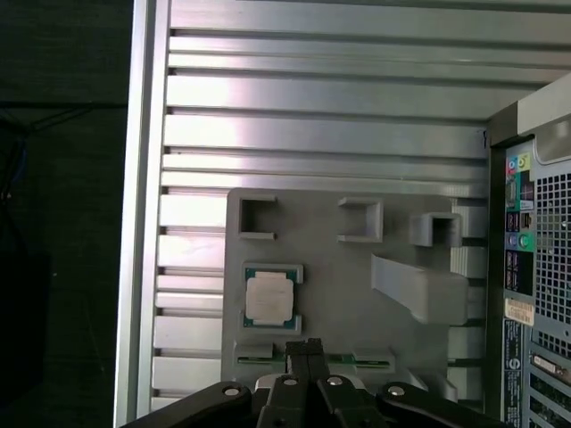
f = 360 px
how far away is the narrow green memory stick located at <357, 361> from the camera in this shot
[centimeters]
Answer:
32.0 centimetres.
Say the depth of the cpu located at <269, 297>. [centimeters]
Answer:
32.5 centimetres.
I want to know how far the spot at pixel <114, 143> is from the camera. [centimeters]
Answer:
120.8 centimetres.
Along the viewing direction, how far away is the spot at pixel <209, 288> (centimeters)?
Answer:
34.8 centimetres.
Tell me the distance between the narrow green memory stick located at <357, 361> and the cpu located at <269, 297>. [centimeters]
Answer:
9.8 centimetres.
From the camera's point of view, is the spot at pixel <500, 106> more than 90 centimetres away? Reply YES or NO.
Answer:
NO.
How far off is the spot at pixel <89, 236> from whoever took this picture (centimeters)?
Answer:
119.8 centimetres.
